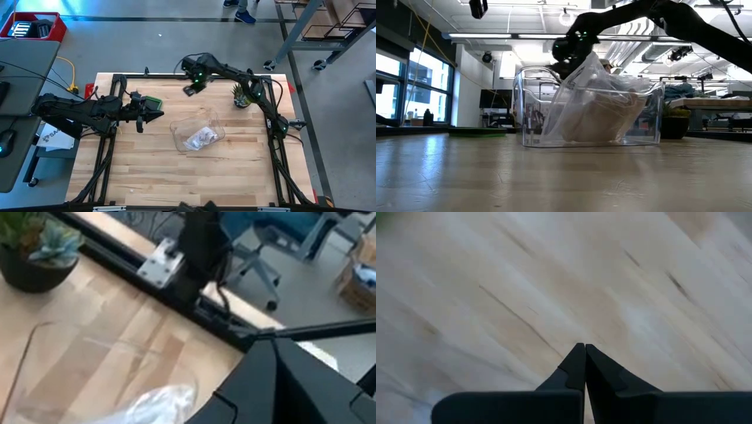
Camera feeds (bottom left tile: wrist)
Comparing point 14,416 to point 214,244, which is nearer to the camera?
point 14,416

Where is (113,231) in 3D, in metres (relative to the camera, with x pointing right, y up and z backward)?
(-0.148, 0.174, -0.864)

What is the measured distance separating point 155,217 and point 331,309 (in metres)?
1.698

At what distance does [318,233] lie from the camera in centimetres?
268.9

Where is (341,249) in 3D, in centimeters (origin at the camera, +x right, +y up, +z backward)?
(182.3, 81.1, -491.8)

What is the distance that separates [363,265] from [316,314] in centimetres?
107.9

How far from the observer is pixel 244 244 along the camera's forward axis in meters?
3.242

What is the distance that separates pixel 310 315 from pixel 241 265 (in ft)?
2.245

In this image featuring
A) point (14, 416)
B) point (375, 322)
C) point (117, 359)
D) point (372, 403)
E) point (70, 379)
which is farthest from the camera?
point (375, 322)

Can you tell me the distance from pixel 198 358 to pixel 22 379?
27.1 centimetres

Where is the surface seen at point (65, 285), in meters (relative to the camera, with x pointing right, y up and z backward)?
(-0.181, 0.050, -0.659)

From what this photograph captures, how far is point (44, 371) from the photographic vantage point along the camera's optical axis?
0.519 metres

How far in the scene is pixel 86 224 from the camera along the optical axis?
2.603 ft

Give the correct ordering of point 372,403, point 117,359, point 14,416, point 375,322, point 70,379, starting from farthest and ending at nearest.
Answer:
point 375,322
point 117,359
point 70,379
point 14,416
point 372,403

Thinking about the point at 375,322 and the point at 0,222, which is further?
the point at 375,322

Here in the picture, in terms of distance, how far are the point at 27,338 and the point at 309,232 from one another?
7.870 ft

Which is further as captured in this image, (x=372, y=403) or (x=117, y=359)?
(x=117, y=359)

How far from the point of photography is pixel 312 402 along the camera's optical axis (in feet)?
0.234

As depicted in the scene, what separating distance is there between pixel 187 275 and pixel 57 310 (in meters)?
0.231

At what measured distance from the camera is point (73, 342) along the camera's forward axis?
57.7 cm

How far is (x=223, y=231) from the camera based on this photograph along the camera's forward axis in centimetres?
64.0

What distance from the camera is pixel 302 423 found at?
78 millimetres

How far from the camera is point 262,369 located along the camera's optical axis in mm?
85
